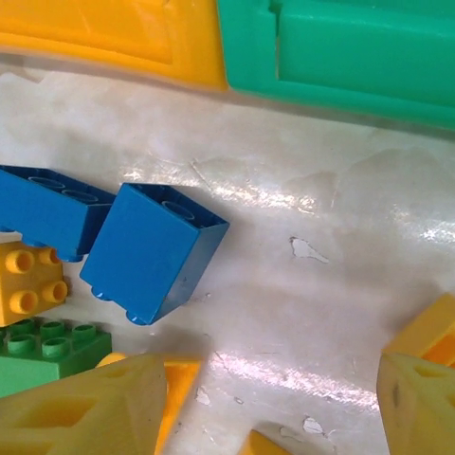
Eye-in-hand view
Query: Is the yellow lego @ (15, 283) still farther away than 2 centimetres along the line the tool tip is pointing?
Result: yes
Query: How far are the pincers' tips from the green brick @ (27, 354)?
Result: around 10.6 centimetres
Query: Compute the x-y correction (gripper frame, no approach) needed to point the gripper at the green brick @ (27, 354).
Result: 9.3 centimetres left, 3.2 centimetres down
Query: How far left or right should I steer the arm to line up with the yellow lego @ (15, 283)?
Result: 9.9 centimetres left
